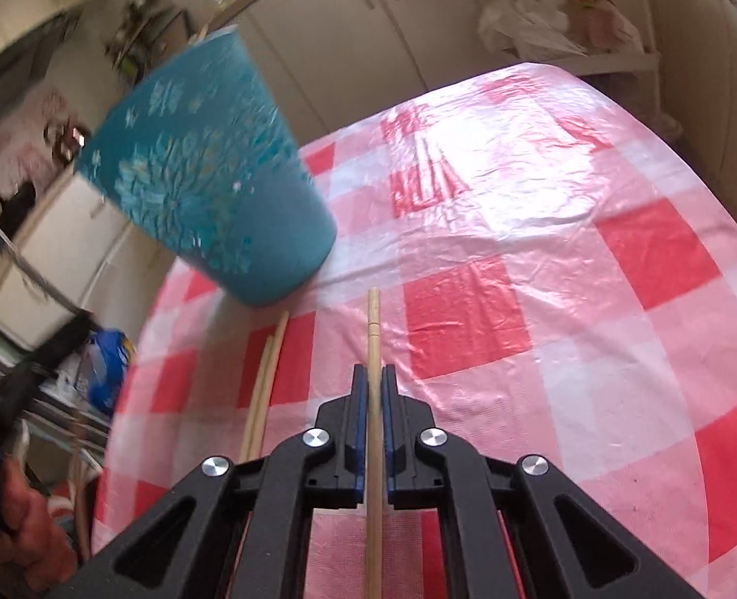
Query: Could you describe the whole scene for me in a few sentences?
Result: A black gripper is working over a table covered with a shiny red and white checked cloth, with a thin wooden stick between its jaws. A teal container with a raised floral pattern stands on the table, and more thin sticks lie near it. Behind the table are pale cupboard doors and some household clutter.
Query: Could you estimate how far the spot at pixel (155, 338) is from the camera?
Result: 271 millimetres
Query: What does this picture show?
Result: It shows a black gripper with a thin wooden stick between its jaws, above a checked tablecloth with a teal flower-patterned container on it.
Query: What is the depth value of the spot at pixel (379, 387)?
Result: 129 millimetres
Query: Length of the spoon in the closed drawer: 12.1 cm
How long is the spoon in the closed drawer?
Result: 12.1 cm
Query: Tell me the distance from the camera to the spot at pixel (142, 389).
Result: 235 millimetres
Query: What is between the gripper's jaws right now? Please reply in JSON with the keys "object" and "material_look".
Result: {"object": "thin stick, like a chopstick", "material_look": "pale wood"}
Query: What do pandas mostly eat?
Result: Pandas mostly eat bamboo.
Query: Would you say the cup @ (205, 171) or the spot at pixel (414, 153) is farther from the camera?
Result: the spot at pixel (414, 153)
